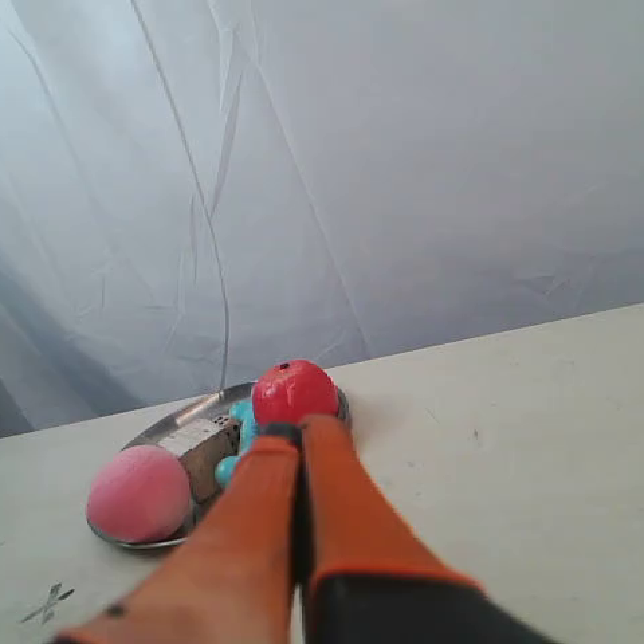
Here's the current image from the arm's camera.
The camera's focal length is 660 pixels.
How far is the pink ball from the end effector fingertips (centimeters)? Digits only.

44.3

